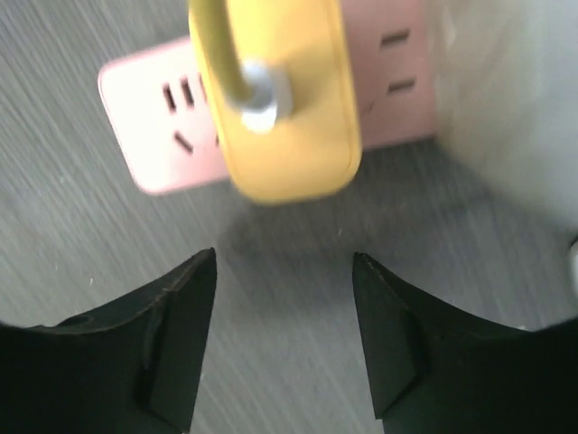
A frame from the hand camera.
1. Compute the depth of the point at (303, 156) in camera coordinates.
The camera is 0.068m from the point at (303, 156).
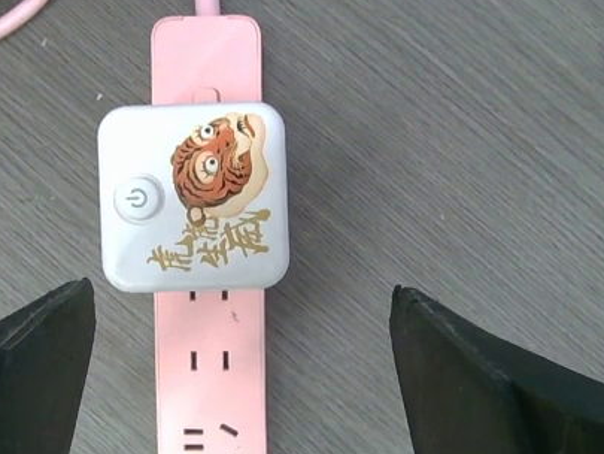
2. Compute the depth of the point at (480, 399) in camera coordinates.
The camera is 0.095m from the point at (480, 399).
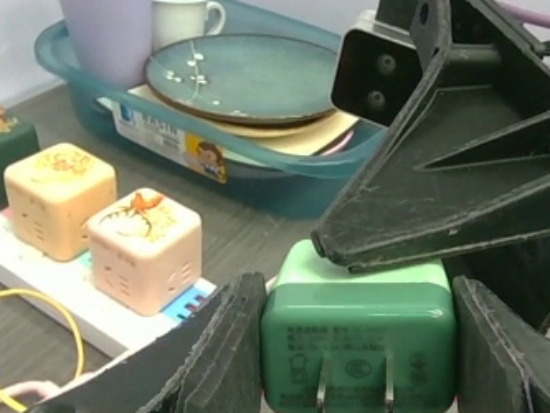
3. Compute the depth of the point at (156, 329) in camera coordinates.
The camera is 0.447m from the point at (156, 329).
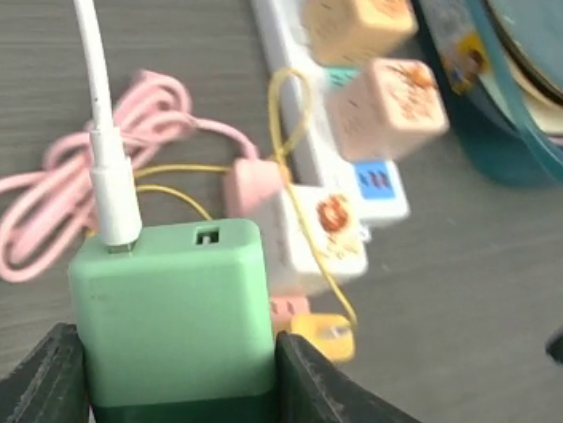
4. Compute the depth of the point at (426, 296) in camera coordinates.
The camera is 0.527m from the point at (426, 296).
